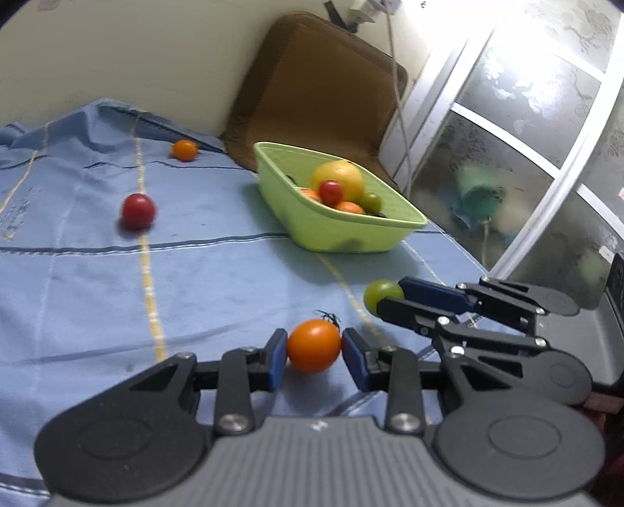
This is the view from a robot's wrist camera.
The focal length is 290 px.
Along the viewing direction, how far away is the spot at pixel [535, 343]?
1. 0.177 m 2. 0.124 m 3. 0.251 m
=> 2. 0.124 m
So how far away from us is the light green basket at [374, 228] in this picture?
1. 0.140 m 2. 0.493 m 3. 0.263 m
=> 3. 0.263 m
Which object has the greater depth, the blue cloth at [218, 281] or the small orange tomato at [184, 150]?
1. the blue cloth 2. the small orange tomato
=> 2. the small orange tomato
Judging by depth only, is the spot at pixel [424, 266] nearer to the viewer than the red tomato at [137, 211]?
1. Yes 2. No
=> 2. No
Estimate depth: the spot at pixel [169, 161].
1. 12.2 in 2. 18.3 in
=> 1. 12.2 in
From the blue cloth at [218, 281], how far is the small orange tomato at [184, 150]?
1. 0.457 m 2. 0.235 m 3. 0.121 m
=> 2. 0.235 m
